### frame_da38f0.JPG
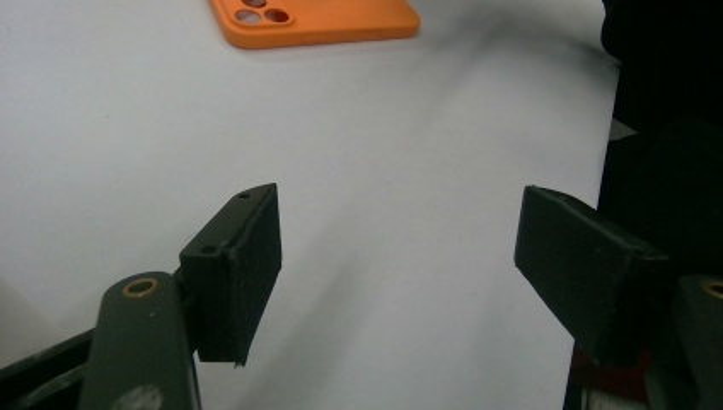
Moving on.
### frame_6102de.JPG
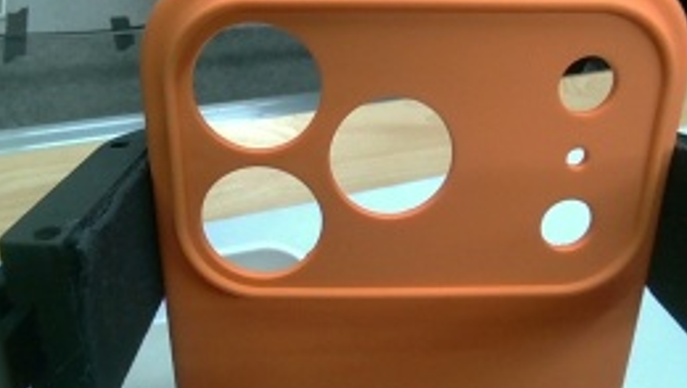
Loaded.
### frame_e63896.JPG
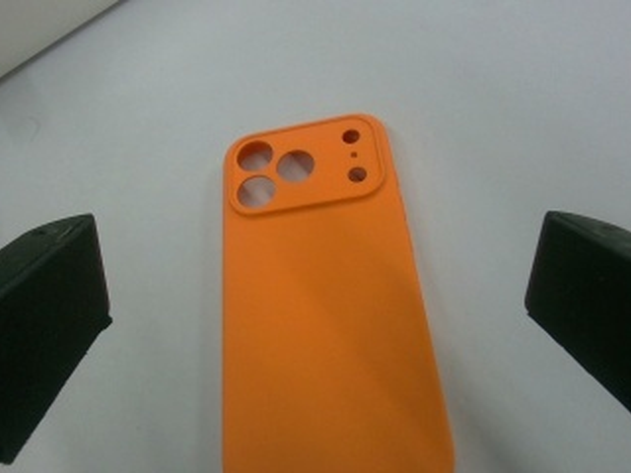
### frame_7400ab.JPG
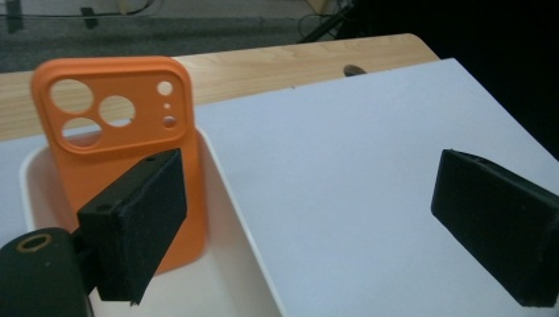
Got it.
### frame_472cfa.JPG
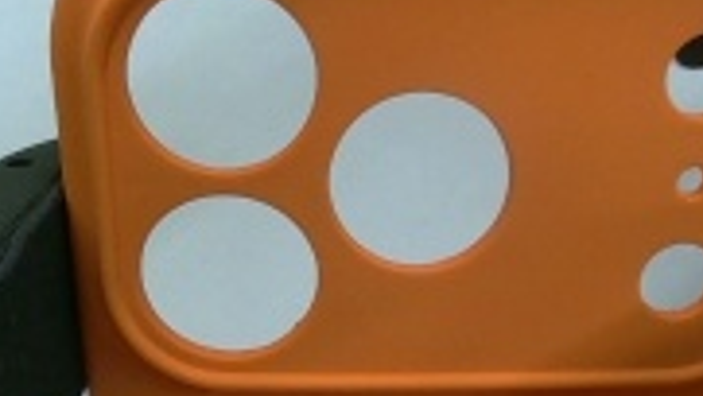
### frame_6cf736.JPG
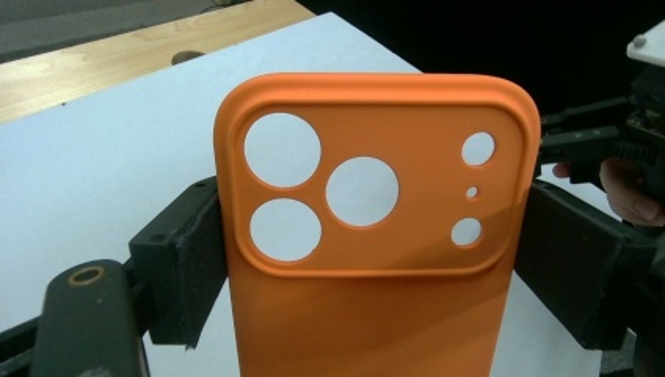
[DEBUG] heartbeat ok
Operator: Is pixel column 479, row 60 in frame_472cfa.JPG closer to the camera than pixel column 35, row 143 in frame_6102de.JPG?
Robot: Yes.
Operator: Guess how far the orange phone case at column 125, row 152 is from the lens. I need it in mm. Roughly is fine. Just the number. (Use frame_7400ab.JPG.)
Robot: 163
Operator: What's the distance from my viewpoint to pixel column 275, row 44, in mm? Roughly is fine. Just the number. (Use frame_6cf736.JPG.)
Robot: 447
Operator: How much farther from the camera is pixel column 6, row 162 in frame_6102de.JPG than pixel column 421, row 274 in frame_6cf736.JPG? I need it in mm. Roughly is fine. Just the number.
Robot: 302
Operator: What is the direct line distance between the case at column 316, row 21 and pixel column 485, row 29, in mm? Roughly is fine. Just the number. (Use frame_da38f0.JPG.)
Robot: 163
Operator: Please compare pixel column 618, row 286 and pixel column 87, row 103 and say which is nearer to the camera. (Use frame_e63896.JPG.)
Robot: pixel column 618, row 286
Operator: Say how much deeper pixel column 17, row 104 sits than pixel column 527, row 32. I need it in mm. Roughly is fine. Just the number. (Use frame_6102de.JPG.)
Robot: 1169
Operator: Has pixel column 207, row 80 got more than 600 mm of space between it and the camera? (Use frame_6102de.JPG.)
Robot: Yes.
